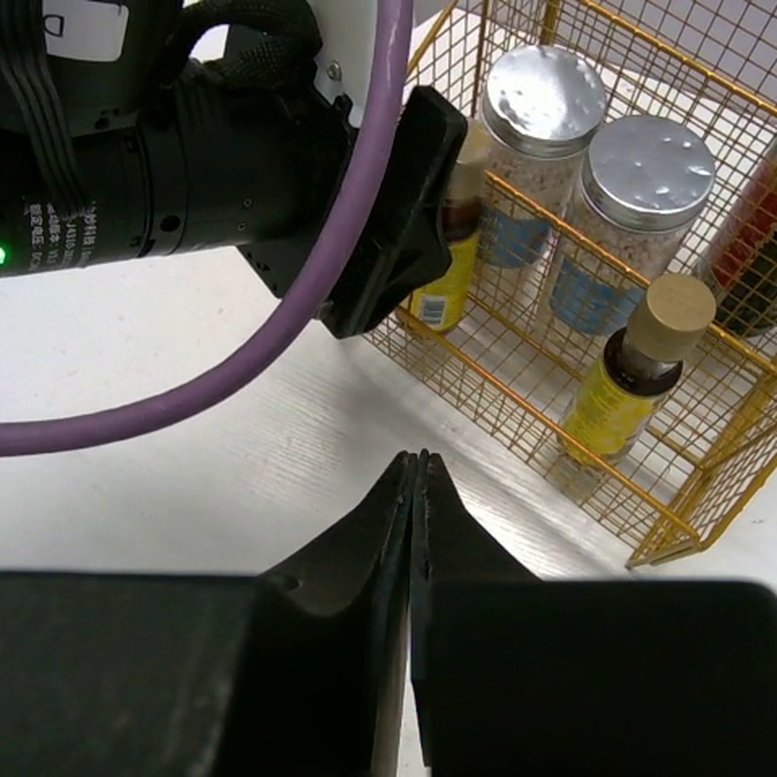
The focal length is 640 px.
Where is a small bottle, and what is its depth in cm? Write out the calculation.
Pixel: (636, 371)
Endpoints: (608, 339), (673, 385)
Size in the image = √((673 - 608)² + (385 - 339)²) = 80 px
True size ≈ 3.6 cm
Distance from the camera = focal length · true size / size in the image = 640 · 3.6 / 80 = 28.8 cm
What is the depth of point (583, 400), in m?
0.326
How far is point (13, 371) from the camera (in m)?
0.435
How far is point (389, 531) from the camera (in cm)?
9.7
